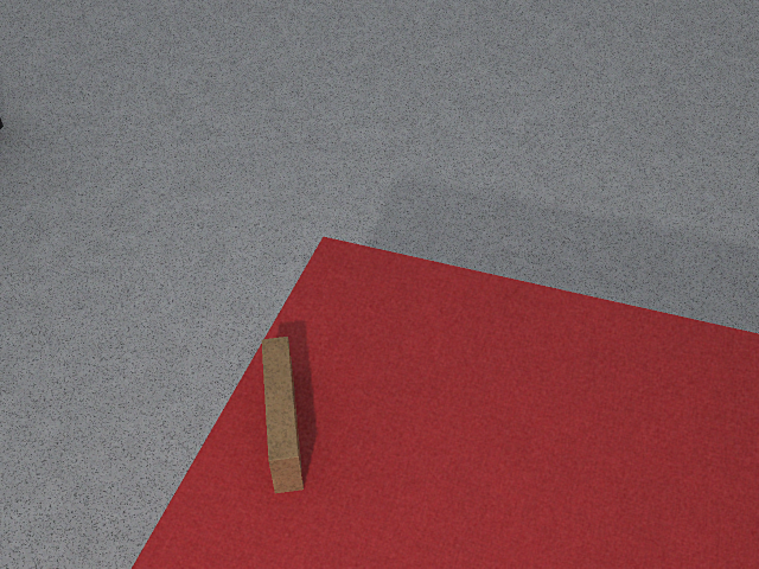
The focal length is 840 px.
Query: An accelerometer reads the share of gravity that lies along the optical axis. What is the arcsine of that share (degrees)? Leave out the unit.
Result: 45
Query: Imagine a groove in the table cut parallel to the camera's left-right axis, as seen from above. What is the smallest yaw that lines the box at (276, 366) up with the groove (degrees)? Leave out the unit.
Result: 82
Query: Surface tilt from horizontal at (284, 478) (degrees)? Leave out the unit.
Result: 90
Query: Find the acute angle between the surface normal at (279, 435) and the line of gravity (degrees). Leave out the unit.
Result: 0
